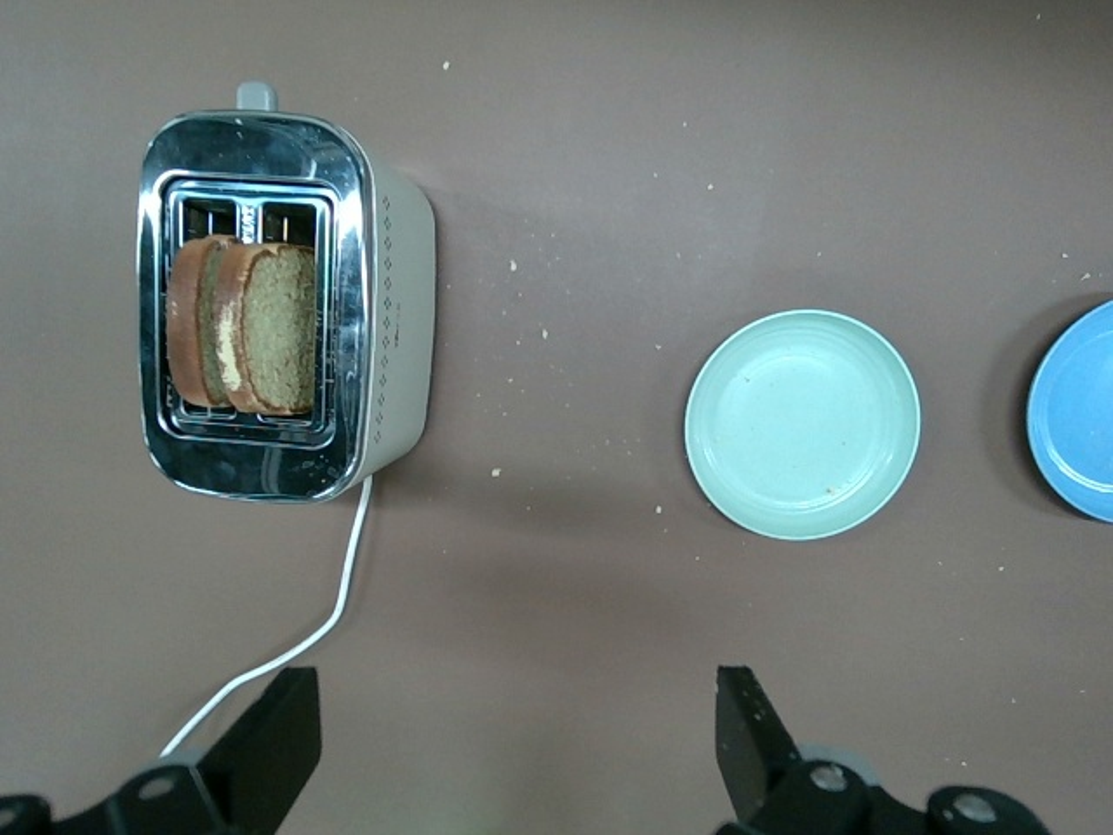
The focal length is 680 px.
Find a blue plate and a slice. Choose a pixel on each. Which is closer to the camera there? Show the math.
Blue plate: pixel (1072, 387), depth ≈ 56.0 cm
Slice: pixel (265, 303), depth ≈ 39.9 cm
Comparison: 39.9 < 56.0
Closer to the camera: slice
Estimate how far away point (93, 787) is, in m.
0.69
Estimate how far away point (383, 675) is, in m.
0.65
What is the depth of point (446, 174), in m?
0.58
